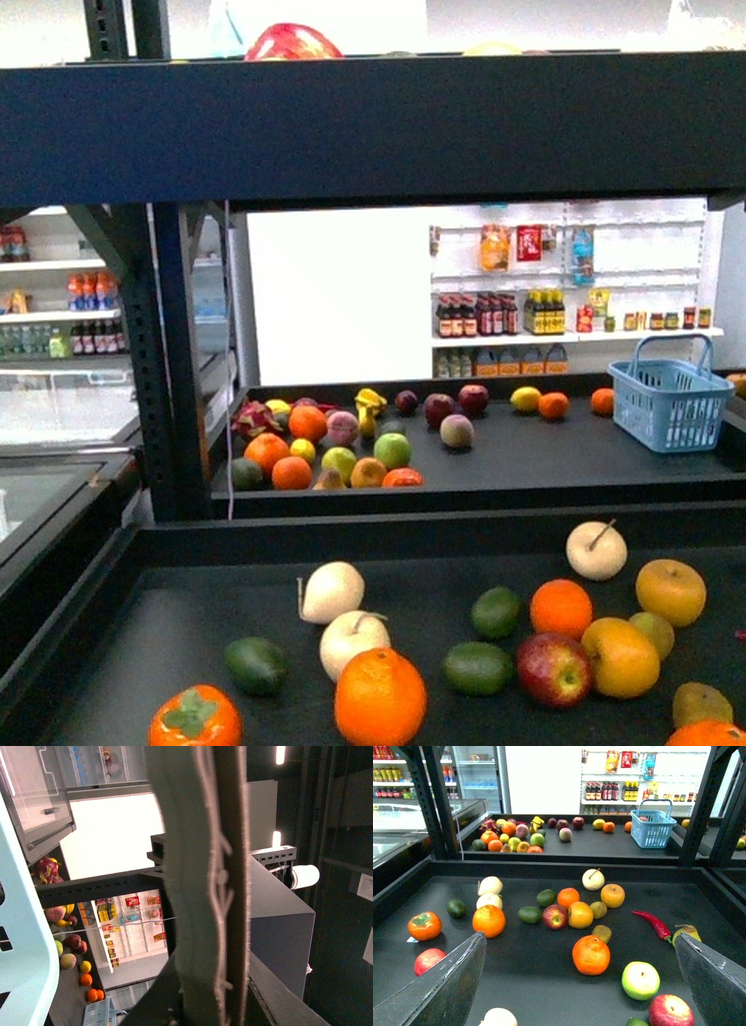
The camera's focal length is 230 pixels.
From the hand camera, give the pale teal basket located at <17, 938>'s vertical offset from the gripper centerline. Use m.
0.071 m down
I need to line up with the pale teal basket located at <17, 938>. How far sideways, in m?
0.158 m to the left
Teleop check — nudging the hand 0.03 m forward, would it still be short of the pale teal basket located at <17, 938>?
Yes
